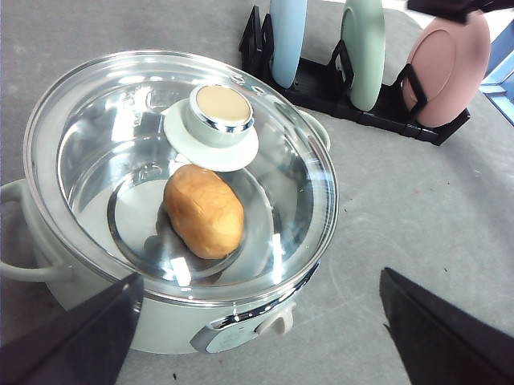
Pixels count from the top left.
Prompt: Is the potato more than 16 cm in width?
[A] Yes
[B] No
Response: B

